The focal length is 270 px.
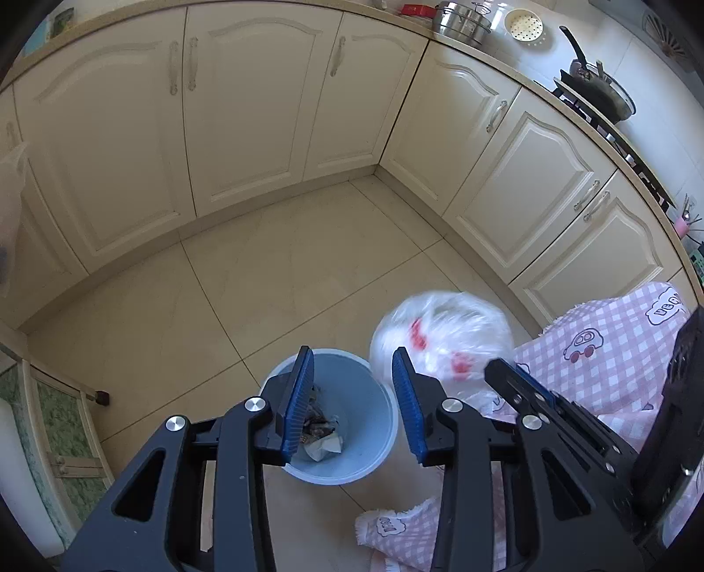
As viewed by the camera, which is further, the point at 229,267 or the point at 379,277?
the point at 379,277

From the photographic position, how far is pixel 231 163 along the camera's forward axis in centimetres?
71.7

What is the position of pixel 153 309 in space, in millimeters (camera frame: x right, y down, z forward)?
(-600, 69, 663)

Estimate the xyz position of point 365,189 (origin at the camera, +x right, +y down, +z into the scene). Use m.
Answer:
(0.063, -0.451, 1.215)

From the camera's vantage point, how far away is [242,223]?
36.21 inches

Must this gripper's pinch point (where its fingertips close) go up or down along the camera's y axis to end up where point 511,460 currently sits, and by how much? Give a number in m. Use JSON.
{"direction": "down", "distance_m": 0.017}

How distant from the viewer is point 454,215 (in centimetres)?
106.8

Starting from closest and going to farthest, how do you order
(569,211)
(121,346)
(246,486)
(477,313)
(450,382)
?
(246,486)
(450,382)
(477,313)
(121,346)
(569,211)

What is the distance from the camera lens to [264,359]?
69.6 cm

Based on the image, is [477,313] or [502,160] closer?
[477,313]

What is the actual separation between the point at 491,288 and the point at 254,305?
37.27 inches

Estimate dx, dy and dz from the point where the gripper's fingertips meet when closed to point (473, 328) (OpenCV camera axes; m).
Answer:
(0.084, -0.006, 0.044)

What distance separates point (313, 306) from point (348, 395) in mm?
324

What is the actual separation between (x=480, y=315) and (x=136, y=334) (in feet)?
2.793

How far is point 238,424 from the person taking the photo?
6.6 centimetres

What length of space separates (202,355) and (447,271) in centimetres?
93.5

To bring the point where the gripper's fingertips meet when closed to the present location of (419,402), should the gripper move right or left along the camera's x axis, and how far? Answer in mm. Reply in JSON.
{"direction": "right", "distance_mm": 22}

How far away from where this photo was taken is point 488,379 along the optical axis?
6.01 inches

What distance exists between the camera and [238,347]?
2.269 ft

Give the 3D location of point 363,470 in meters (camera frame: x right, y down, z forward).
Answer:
(0.020, 0.307, 0.380)

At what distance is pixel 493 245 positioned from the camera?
3.233ft

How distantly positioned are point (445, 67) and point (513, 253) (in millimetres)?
771

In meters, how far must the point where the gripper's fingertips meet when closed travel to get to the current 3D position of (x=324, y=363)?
0.401

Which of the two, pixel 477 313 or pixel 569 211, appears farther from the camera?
pixel 569 211

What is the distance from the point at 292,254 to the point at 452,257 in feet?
2.202

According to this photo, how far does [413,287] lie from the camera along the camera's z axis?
3.187ft

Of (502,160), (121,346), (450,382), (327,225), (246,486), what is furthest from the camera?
(327,225)
